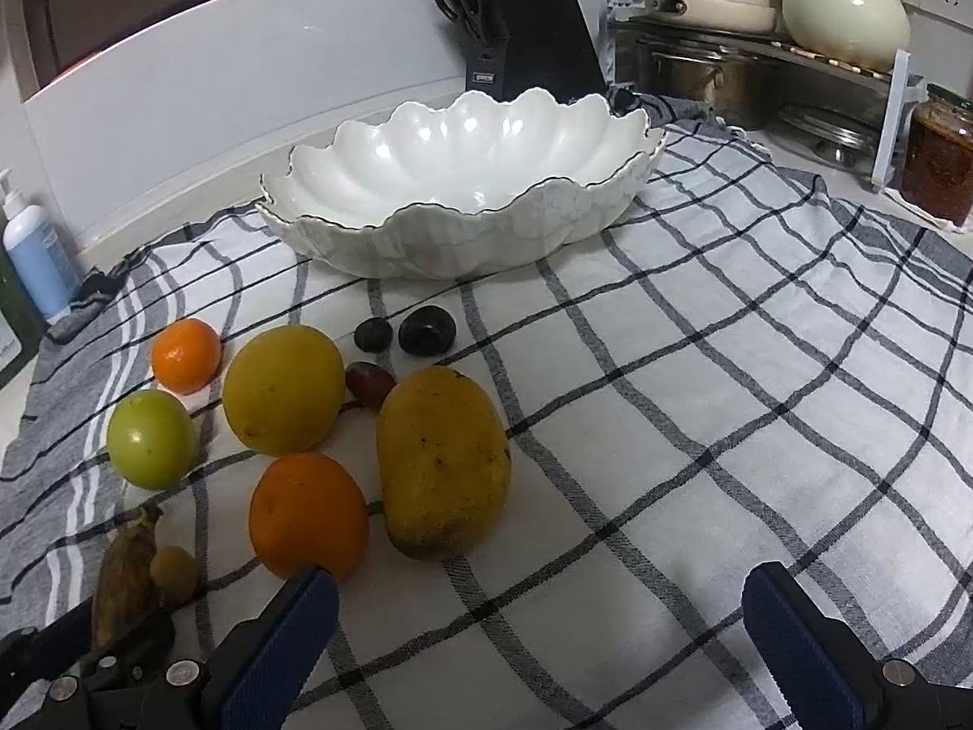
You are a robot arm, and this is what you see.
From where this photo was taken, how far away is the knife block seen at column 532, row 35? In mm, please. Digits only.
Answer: 422
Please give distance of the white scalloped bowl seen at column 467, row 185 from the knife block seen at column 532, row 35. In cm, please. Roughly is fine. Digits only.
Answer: 23
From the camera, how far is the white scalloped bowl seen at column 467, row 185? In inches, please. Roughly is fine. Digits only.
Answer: 15
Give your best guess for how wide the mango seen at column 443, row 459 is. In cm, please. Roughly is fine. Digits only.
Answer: 5
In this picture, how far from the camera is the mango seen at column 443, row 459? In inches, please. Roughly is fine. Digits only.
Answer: 7
